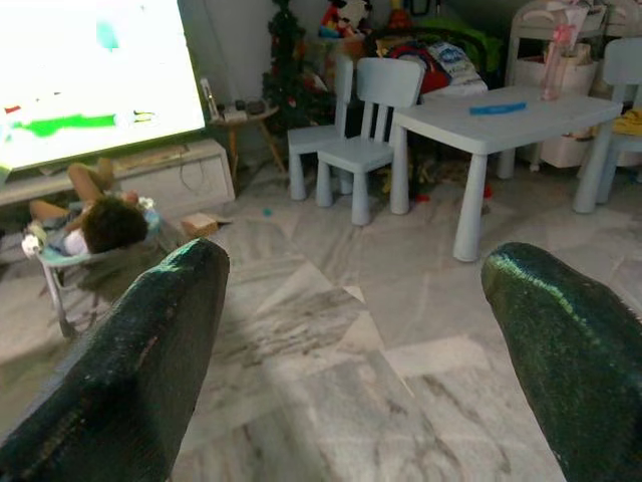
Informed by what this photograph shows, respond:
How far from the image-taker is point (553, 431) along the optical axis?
0.247ft

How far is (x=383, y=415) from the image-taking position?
3.266 feet

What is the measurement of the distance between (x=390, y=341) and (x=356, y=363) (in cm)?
12.8

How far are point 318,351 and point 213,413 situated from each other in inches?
12.79

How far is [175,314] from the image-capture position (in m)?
0.068

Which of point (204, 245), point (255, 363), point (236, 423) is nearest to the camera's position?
point (204, 245)

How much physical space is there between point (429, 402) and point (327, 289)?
531 mm

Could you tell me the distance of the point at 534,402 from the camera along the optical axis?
8.2 cm

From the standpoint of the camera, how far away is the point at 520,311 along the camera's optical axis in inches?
3.33

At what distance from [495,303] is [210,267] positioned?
6.6 centimetres

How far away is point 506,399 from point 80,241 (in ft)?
4.289

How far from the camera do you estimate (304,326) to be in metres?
1.281

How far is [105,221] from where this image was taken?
119.2cm

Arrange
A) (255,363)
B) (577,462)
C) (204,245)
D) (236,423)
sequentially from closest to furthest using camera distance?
(577,462) → (204,245) → (236,423) → (255,363)

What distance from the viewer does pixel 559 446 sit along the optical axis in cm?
7.4

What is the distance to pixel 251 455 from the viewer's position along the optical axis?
930 mm

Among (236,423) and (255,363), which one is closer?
(236,423)

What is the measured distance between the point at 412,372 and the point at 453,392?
114mm

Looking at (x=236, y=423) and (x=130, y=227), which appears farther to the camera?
(x=130, y=227)

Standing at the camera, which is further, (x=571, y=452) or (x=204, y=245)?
(x=204, y=245)

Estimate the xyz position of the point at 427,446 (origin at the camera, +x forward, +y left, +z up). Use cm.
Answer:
(92.4, -24.4, -47.3)

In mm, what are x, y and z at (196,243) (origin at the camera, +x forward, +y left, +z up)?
(93, 28, -2)

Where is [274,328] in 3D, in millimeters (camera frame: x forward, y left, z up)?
(1282, 141, -288)
